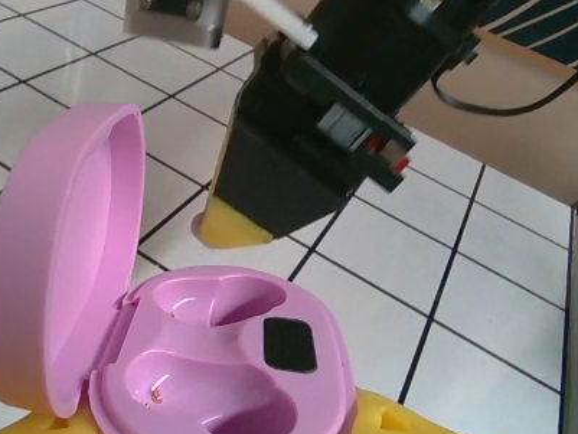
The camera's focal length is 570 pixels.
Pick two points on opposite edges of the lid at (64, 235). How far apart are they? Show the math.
Actual size: about 4.2 cm
Edges: (24, 407), (96, 104)
Apparent size = sqrt((96 - 24)^2 + (407 - 104)^2) = 311 px
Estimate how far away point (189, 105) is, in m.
0.562
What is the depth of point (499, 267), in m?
0.489
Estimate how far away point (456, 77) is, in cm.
66.9
